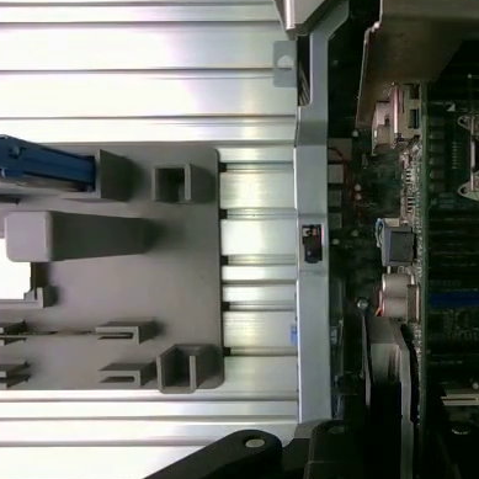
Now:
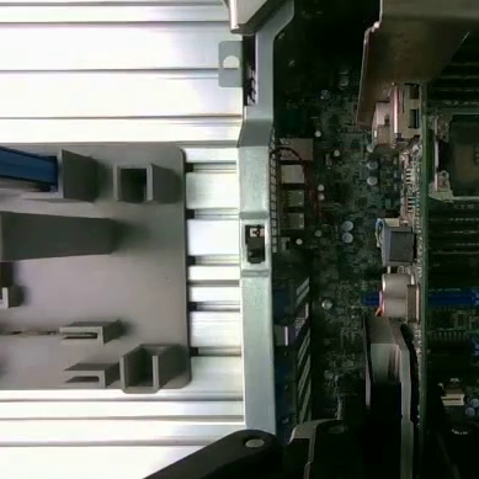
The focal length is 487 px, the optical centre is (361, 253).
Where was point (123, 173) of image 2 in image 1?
[161, 172]
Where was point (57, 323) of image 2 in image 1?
[91, 323]
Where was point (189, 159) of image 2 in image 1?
[222, 159]
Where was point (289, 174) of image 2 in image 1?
[332, 174]
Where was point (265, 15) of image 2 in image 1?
[320, 15]
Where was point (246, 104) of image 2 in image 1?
[300, 104]
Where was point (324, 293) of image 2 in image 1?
[359, 293]
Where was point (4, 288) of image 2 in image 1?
[39, 288]
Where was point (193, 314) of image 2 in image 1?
[227, 314]
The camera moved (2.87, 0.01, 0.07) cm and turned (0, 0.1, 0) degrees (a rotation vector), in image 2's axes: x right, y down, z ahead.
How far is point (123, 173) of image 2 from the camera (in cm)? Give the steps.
Same point in image 1: (161, 172)
Lens distortion: small
With the camera's turn undone = (161, 172) rotated by (0, -0.1, 0) degrees = (160, 172)
Parallax in x = 160 - 123 = 37 px
Pixels from centre = 160 - 361 = -201 px
Depth = (focal length · move right - pixels from centre · move ahead) / parallax = (487 · 2.87 - (-201) · 0.07) / 37 = (1397.69 - (-14.07)) / 37 = 1411.76 / 37 = 38.2 cm
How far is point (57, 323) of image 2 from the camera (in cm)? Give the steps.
Same point in image 1: (91, 323)
Lens distortion: too large to triangulate
Estimated depth ≈ 41.3 cm
